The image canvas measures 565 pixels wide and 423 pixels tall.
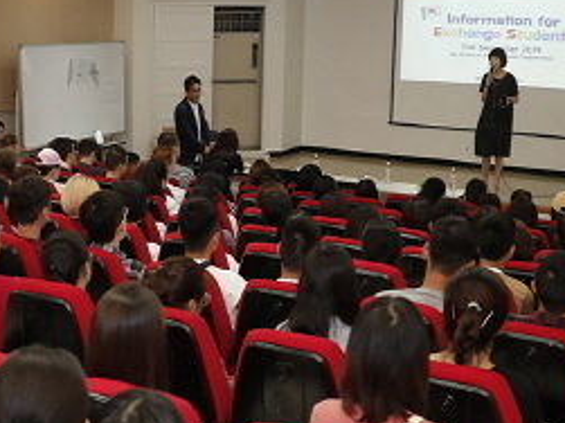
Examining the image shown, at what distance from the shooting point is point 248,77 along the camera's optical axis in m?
14.3

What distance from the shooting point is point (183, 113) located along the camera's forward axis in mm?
12131

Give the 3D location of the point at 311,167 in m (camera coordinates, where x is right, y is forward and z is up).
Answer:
(0.22, 8.73, 0.34)

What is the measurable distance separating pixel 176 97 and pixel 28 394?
39.1 ft

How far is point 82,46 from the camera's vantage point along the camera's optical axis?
12.9 meters

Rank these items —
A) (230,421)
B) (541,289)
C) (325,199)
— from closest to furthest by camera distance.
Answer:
(230,421) → (541,289) → (325,199)

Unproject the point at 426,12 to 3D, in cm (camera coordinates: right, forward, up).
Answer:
(177, 1402, 246)

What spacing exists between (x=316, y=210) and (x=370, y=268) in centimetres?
277

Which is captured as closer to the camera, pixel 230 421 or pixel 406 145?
pixel 230 421

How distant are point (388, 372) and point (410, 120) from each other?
12.0m

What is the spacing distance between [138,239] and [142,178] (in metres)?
1.62

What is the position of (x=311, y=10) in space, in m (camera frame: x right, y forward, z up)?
(0.38, 14.69, 2.63)

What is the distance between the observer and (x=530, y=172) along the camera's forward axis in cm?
1376

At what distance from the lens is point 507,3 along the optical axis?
13579 millimetres

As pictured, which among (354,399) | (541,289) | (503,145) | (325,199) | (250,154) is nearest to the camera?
(354,399)

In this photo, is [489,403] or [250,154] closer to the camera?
[489,403]

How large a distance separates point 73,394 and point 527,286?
3407 mm

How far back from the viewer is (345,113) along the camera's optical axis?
14778mm

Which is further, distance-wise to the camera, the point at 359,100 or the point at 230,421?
the point at 359,100

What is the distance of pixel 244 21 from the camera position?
14.2 m

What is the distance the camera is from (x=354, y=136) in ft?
48.5

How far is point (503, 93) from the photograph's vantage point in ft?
38.5

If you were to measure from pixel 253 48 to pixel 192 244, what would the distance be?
9.80m
